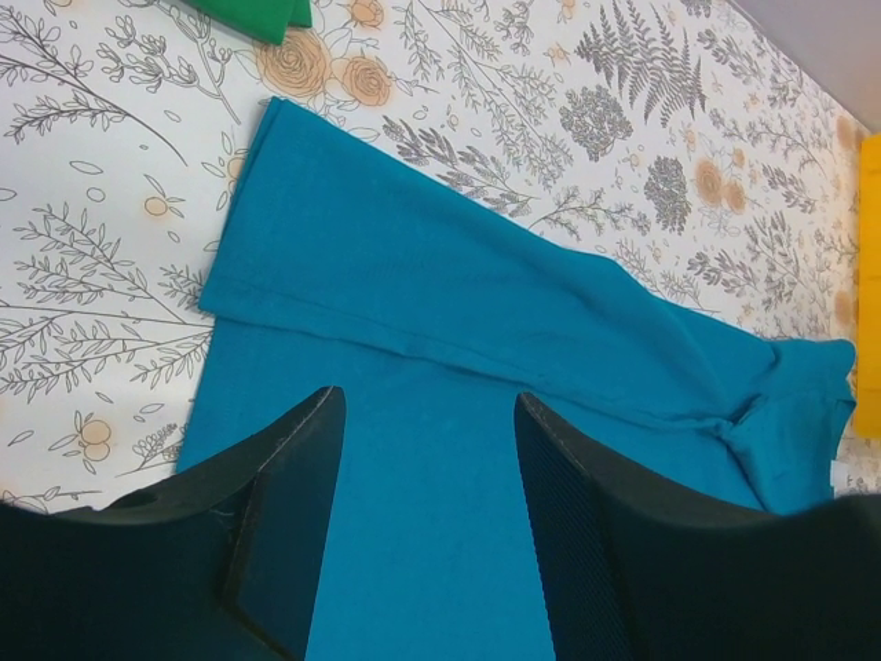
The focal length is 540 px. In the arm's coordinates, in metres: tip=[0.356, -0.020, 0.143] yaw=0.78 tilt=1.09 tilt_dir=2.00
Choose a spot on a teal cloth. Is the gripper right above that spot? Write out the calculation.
Teal cloth: at (362, 278)
Where the gripper would land: (282, 396)
Gap right in the picture ≈ 0.038 m
Gap up in the picture ≈ 0.060 m
Picture right, in the arm's axes = (cos(yaw), sin(yaw)) = (cos(0.78), sin(0.78)) = (0.711, 0.703)
Picture up, in the arm's axes = (-sin(yaw), cos(yaw)) = (-0.703, 0.711)
Move = gap right · picture right + gap up · picture up = 0.038 · (0.711, 0.703) + 0.060 · (-0.703, 0.711) = (-0.015, 0.069) m
New position = tip + move = (0.356, -0.020) + (-0.015, 0.069) = (0.341, 0.049) m
Distance to move = √((-0.015)² + 0.069²) = 0.071 m
Lined up (within 0.02 m)? 0.071 ≥ 0.02, so no
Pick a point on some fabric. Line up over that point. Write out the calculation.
Fabric: at (252, 21)
Where the gripper would land: (282, 396)
Gap right in the picture ≈ -0.026 m
Gap up in the picture ≈ 0.170 m
Picture right, in the arm's axes = (cos(yaw), sin(yaw)) = (cos(0.78), sin(0.78)) = (0.711, 0.703)
Picture up, in the arm's axes = (-sin(yaw), cos(yaw)) = (-0.703, 0.711)
Move = gap right · picture right + gap up · picture up = -0.026 · (0.711, 0.703) + 0.170 · (-0.703, 0.711) = (-0.138, 0.103) m
New position = tip + move = (0.356, -0.020) + (-0.138, 0.103) = (0.218, 0.083) m
Distance to move = √((-0.138)² + 0.103²) = 0.172 m
Lined up already (within 0.02 m)? 0.172 ≥ 0.02, so no
